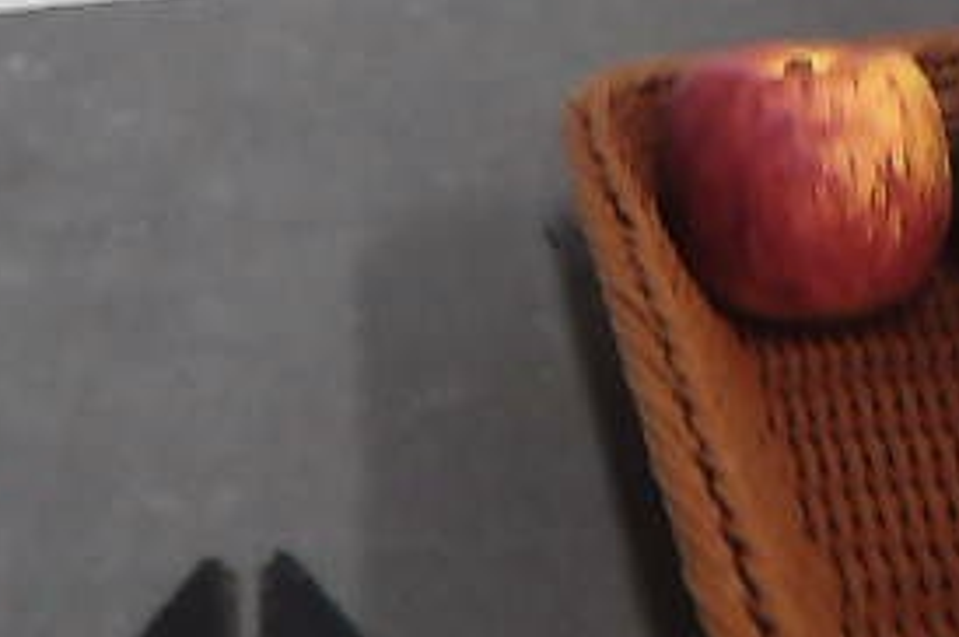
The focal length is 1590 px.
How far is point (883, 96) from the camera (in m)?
0.386
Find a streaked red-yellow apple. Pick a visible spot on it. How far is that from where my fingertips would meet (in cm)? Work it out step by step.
Where the fingertips would meet: at (263, 604), depth ≈ 12.3 cm
Streaked red-yellow apple: at (803, 152), depth ≈ 38.4 cm
Ahead = object depth − fingertip depth = 38.4 − 12.3 = 26.1 cm
Right of the fingertips ≈ 13.2 cm
Down from the fingertips ≈ -4.7 cm
Straight-line distance = √(ahead² + right² + down²) = √(26.1² + 13.2² + (-4.7)²) = 29.6 cm
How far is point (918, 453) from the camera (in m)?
0.365
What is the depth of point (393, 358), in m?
0.445
